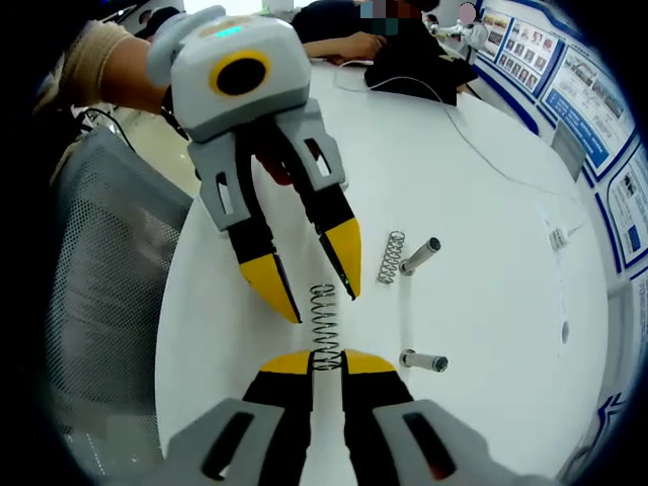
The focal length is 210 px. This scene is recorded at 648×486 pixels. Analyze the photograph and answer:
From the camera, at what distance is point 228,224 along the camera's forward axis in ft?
0.36

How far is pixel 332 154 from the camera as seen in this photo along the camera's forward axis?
11.7 centimetres

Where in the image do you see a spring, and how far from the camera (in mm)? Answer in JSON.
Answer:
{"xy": [323, 322], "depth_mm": 175}

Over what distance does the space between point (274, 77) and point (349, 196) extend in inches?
6.28

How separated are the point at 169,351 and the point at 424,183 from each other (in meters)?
0.35

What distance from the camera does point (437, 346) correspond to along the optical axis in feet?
0.55

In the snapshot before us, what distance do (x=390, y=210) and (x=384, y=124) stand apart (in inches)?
6.76

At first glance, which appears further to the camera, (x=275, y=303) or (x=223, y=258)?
(x=223, y=258)

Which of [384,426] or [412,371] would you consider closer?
[384,426]

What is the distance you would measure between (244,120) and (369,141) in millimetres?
210

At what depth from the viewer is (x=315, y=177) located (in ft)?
0.38

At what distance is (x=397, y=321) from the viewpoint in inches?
7.00

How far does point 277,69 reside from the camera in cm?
7.1

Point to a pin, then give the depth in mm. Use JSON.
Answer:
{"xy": [421, 253], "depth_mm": 157}

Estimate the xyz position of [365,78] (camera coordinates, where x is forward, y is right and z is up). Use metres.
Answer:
(0.349, 0.080, 0.372)

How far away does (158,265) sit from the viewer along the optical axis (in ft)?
0.66

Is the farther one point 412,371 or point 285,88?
point 412,371

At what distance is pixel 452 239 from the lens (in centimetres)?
21.4

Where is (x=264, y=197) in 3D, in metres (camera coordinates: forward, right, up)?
(0.220, -0.068, 0.056)
